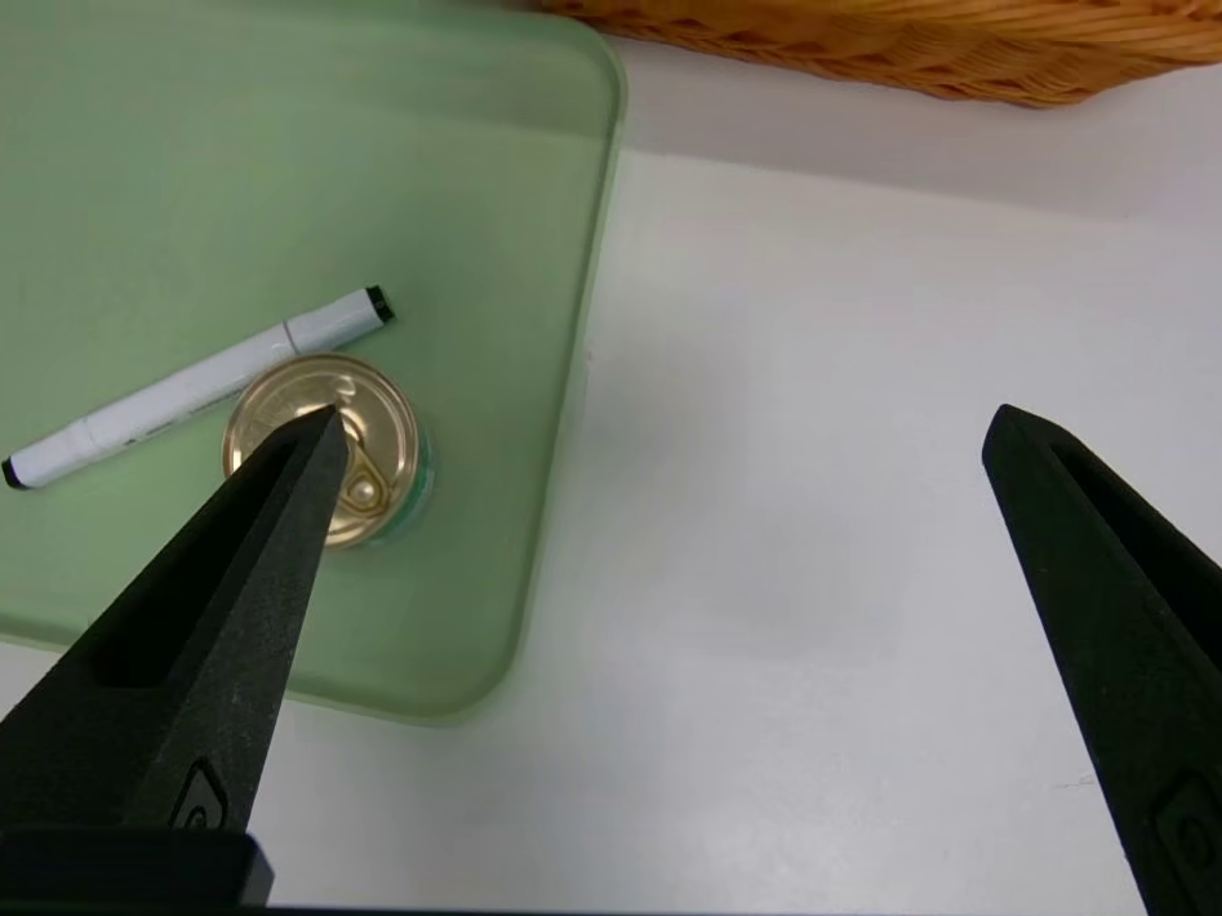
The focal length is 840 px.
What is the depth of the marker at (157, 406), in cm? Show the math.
True size ≈ 15.4 cm
Opposite edges: (5, 479), (385, 299)
Apparent size = √((385 − 5)² + (479 − 299)²) = 420 px
Depth = focal length × true size ÷ apparent size = 840 × 15.4 ÷ 420 = 30.8 cm
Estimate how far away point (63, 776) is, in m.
0.06
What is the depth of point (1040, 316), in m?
0.31
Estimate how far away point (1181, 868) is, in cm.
7.5
